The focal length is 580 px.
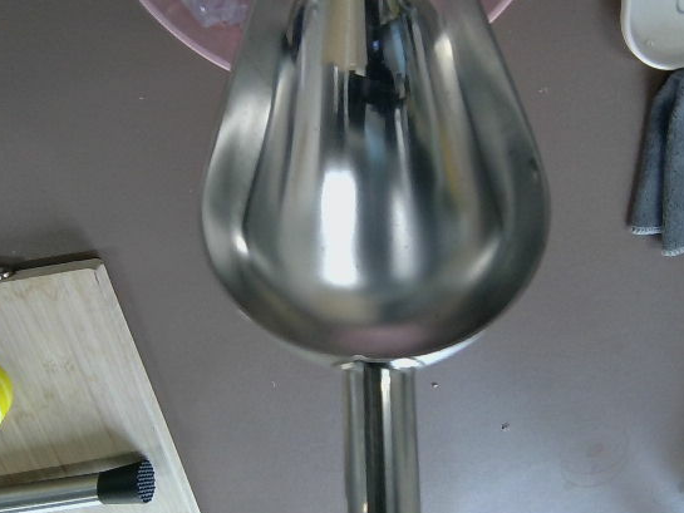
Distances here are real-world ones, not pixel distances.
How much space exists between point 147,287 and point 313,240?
31.0 centimetres

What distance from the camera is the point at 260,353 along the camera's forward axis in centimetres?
43.5

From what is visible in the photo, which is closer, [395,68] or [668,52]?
[395,68]

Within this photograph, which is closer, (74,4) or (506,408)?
(74,4)

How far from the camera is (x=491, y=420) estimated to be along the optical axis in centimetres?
47.5

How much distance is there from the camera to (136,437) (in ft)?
1.454

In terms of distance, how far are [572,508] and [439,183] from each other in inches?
19.82

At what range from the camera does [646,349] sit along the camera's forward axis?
45.1 cm

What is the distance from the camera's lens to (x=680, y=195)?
0.384m

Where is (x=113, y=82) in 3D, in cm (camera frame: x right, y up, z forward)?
(-13.6, 10.4, 34.6)

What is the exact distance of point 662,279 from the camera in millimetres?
424

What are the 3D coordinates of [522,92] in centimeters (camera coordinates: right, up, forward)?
(11.1, 10.1, 36.1)

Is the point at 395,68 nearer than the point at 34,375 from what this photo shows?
Yes

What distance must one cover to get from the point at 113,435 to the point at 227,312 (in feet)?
0.448

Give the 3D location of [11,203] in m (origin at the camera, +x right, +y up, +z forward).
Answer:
(-0.215, 0.034, 0.375)

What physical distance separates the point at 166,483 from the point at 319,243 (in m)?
0.412

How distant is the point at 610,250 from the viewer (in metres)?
0.412

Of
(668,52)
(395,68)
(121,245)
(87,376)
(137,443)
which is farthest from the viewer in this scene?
(137,443)

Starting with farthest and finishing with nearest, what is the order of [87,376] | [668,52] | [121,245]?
1. [87,376]
2. [121,245]
3. [668,52]

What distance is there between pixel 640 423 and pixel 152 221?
421 millimetres

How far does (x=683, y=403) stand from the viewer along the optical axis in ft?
1.565

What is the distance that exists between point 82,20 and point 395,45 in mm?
271

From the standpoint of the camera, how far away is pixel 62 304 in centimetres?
39.0
